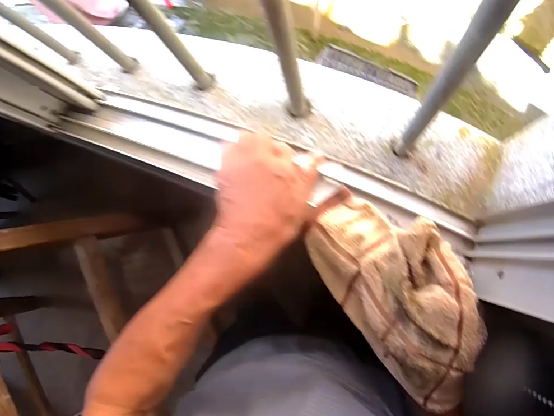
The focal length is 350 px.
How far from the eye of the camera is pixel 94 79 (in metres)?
0.49

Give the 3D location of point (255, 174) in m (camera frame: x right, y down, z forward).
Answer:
(-0.019, -0.030, 0.315)

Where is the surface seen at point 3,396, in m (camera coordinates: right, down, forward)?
(-0.406, 0.281, 0.337)

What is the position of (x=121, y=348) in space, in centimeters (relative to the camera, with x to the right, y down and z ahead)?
(-14.2, 12.9, 27.7)

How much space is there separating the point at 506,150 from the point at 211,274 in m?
0.40

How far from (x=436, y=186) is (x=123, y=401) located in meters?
0.42

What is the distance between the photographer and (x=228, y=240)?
299mm

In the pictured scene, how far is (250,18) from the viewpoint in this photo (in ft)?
5.02

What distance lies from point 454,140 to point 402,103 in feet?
0.28

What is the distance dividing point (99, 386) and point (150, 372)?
55 millimetres

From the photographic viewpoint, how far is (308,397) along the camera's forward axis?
30.5 cm

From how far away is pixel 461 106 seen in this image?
1406 mm

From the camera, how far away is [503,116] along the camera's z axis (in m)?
1.32

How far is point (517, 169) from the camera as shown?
1.094 feet

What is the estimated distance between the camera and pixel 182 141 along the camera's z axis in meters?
0.40

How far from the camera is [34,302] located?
1.43 meters
